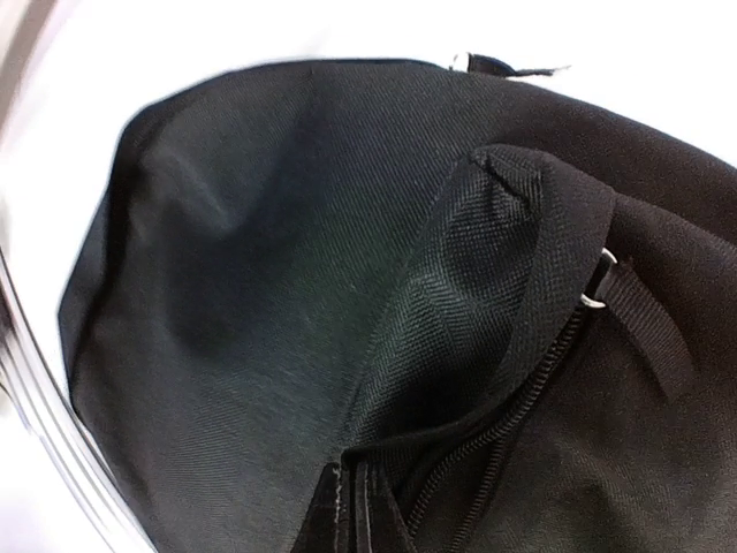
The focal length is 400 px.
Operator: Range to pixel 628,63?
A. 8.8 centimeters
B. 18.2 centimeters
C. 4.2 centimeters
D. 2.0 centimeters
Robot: B
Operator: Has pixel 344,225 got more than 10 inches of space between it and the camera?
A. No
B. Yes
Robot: A
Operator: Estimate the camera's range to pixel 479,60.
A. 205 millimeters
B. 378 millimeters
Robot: A
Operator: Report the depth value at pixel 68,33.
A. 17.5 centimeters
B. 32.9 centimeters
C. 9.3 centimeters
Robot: B
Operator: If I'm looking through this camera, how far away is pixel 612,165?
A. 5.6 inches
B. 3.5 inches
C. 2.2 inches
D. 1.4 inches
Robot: A
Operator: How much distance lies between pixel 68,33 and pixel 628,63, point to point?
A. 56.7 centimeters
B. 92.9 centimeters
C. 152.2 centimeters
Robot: A
